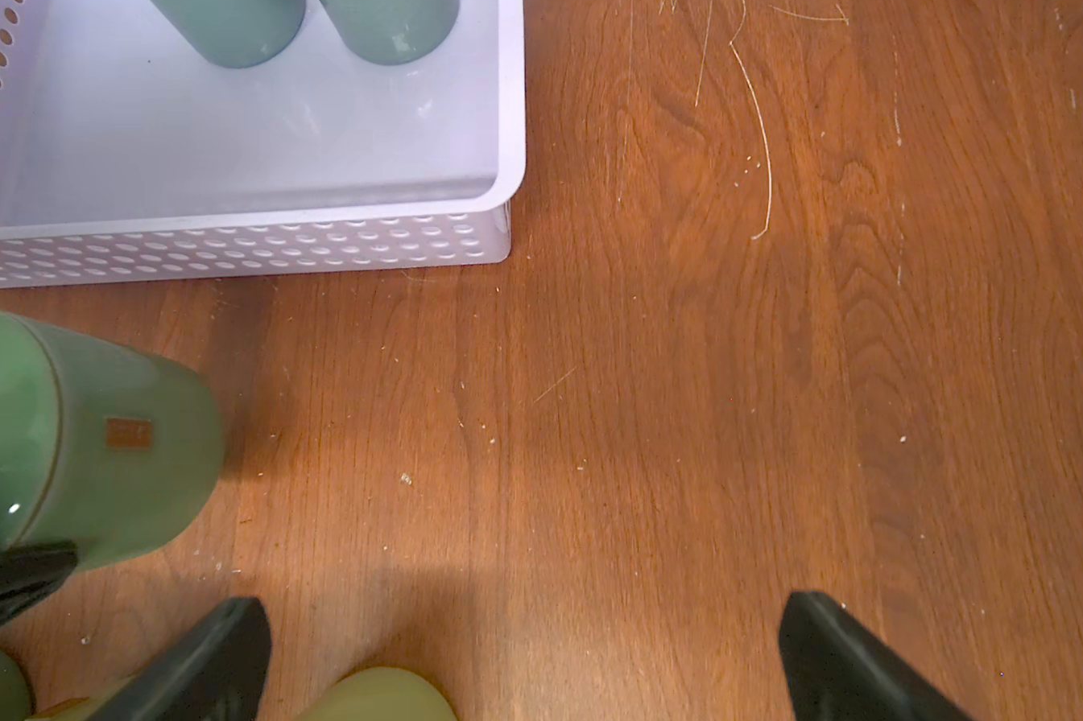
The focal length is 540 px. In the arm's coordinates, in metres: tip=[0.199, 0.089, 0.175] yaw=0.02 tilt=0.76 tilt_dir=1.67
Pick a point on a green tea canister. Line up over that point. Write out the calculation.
Green tea canister: at (6, 447)
Spot straight below the gripper: (560, 548)
Error right in the image: about -0.150 m
Error up in the image: about 0.032 m
Image right, in the arm's axes = (cos(yaw), sin(yaw)) = (cos(0.02), sin(0.02)) = (1.000, 0.020)
Image up, in the arm's axes = (-sin(yaw), cos(yaw)) = (-0.020, 1.000)
Move = error right * image right + error up * image up = -0.150 * (1.000, 0.020) + 0.032 * (-0.020, 1.000) = (-0.151, 0.029) m
Goal = tip + move = (0.199, 0.089) + (-0.151, 0.029) = (0.048, 0.118) m
Distance to move = sqrt((-0.151)^2 + 0.029^2) = 0.154 m
Lined up before the move (within 0.02 m)? 0.154 >= 0.02, so no
